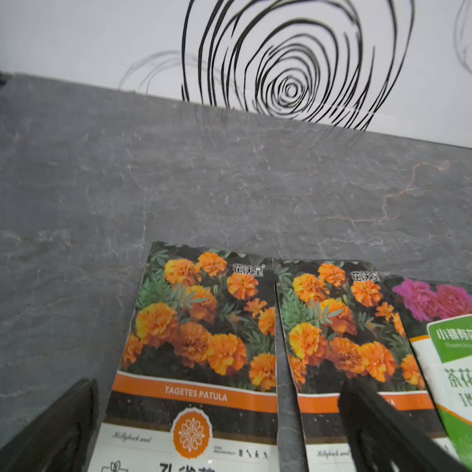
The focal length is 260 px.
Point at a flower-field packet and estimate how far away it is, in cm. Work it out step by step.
Location: (193, 402)
Edge pixels: (122, 357), (275, 357)
Apparent size = 275 - 122 = 153 px
Actual size: about 11.0 cm
Distance = focal length * actual size / apparent size = 260 * 11.0 / 153 = 18.7 cm
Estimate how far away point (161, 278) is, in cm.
21.8
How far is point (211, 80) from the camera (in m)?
0.390
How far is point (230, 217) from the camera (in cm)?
26.9
